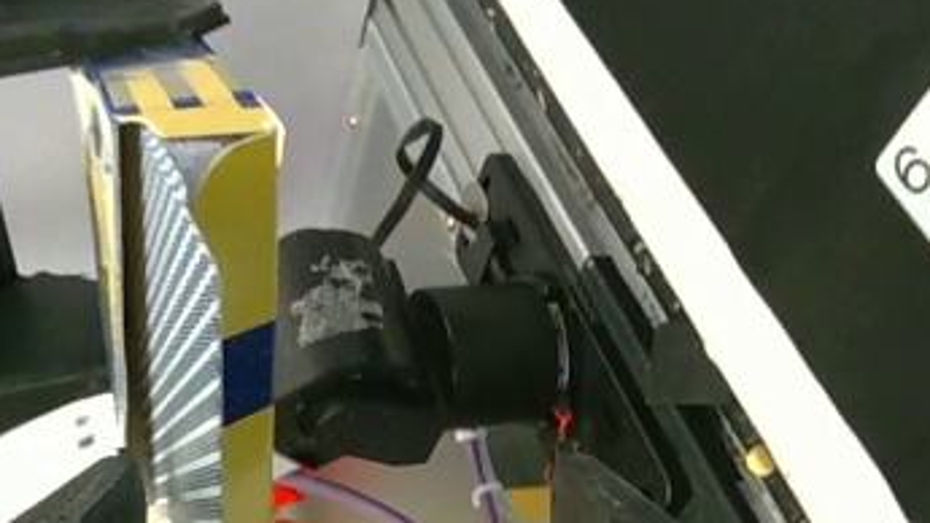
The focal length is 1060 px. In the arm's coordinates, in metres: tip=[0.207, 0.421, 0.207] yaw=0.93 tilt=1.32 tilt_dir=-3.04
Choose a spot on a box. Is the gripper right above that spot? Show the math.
Box: pixel (181, 330)
Going straight down, the gripper lands at: (346, 474)
Offset right in the image ≈ -0.003 m
Offset up in the image ≈ 0.020 m
Image right, in the arm's axes = (cos(yaw), sin(yaw)) = (cos(0.93), sin(0.93)) = (0.598, 0.802)
Image up, in the arm's axes = (-sin(yaw), cos(yaw)) = (-0.802, 0.598)
Move = offset right × image right + offset up × image up = -0.003 × (0.598, 0.802) + 0.020 × (-0.802, 0.598) = (-0.018, 0.010) m
Target = tip + move = (0.207, 0.421) + (-0.018, 0.010) = (0.189, 0.431) m
Length of the move = √((-0.018)² + 0.010²) = 0.021 m
Lined up (within 0.02 m)? 0.021 ≥ 0.02, so no
